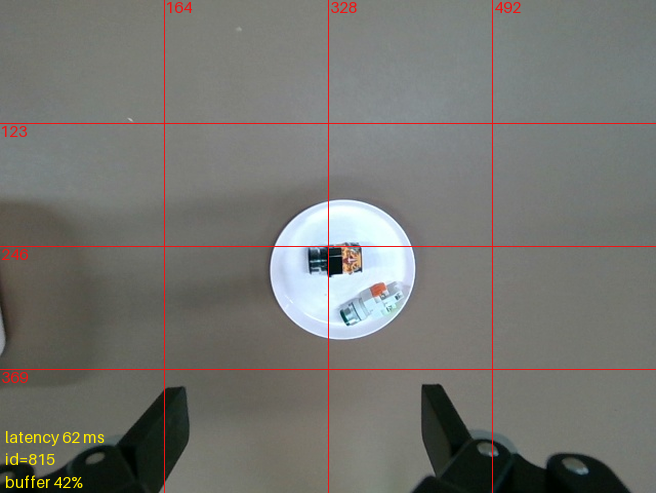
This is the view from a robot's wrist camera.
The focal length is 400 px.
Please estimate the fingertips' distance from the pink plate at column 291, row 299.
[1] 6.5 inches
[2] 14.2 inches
[2] 14.2 inches

